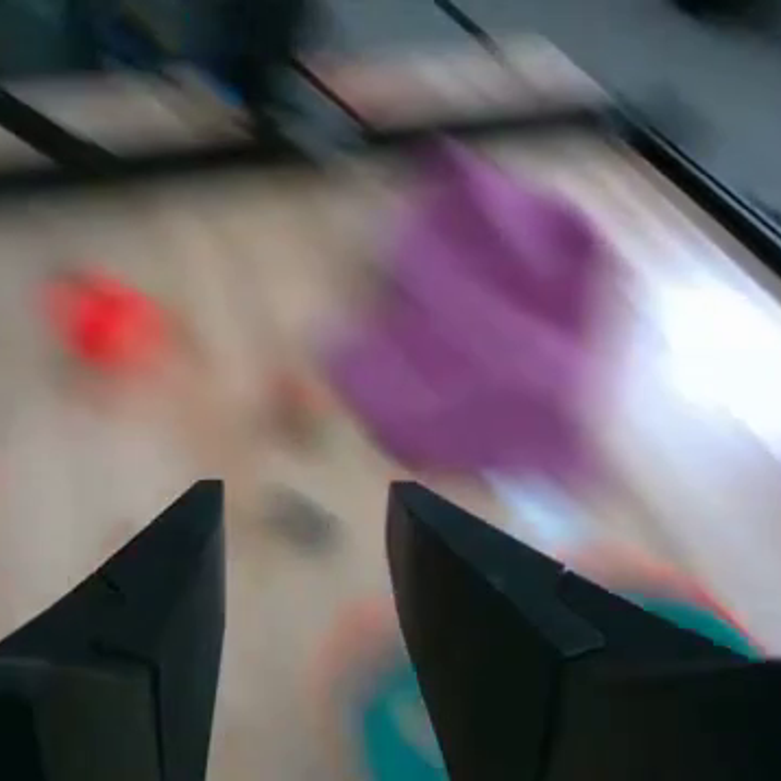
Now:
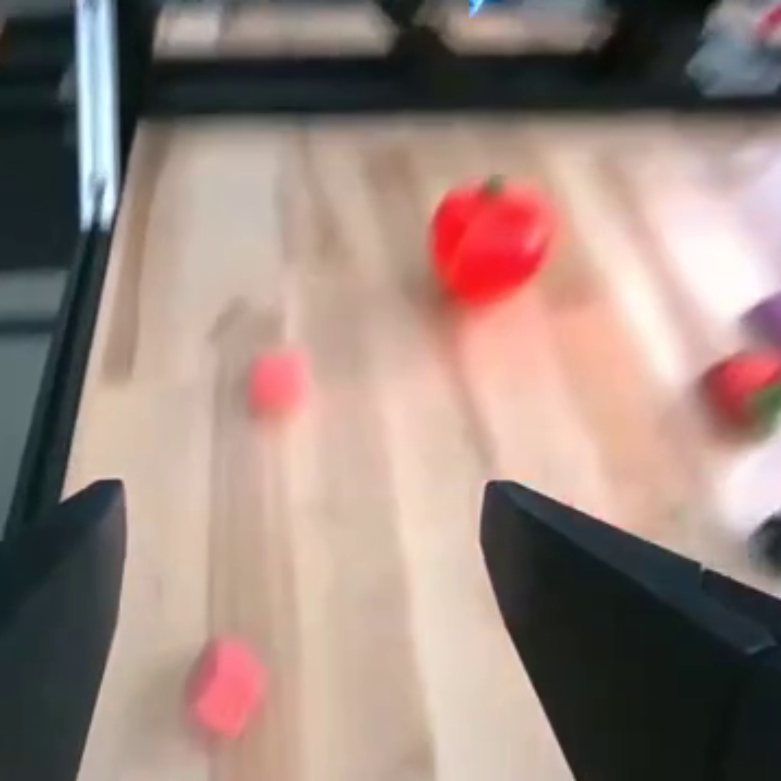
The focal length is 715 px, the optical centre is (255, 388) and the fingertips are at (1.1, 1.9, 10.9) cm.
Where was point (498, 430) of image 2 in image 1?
[118, 465]
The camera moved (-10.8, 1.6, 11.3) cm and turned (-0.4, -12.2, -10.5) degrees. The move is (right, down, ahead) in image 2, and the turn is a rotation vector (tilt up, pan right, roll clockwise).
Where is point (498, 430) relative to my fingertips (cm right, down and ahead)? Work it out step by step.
In image 1: (118, 465)
Lens distortion: small
Corrected for the turn = (118, 465) rotated by (0.4, 12.2, 10.5) degrees = (260, 447)
Disparity in x = 260 - 498 = -238 px
Pixels from centre = 260 - 255 = 5 px
Depth = (focal length × move right - pixels from centre × move ahead) / disparity = (715 × (-10.8) - 5 × 11.3) / (-238) = (-7722 - 56.5) / (-238) = -7778.5 / (-238) = 32.7 cm
Right of the camera = (x - centre x) × depth / focal length = (498 - 255) × 32.7 / 715 = 11.1 cm
Down from the camera = (y - centre y) × depth / focal length = (430 - 388) × 32.7 / 715 = 1.9 cm
Offset = (right, down, depth) - fingertips = (11.1, 1.9, 32.7) - (1.1, 1.9, 10.9) = (10.0, 0.0, 21.8) cm
Is that point where the fingertips would close? no
